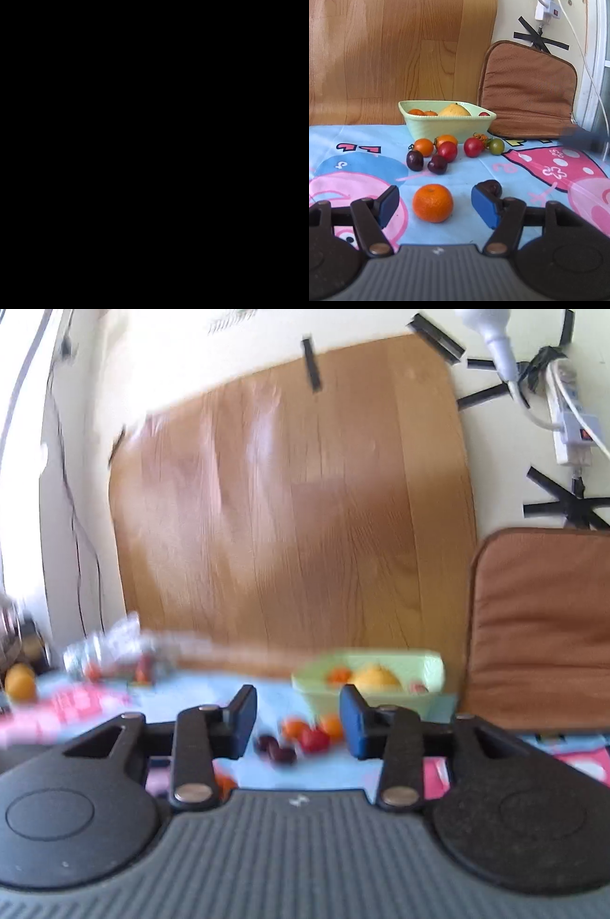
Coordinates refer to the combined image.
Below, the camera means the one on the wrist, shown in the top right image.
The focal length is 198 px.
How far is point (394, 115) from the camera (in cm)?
46.1
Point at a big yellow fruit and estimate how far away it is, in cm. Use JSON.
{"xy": [455, 110], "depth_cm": 34.2}
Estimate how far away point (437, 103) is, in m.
0.47
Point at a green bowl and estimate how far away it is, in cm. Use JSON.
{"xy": [446, 123], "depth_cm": 31.9}
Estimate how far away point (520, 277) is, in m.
0.04
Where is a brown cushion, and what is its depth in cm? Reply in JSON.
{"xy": [526, 96], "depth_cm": 51.5}
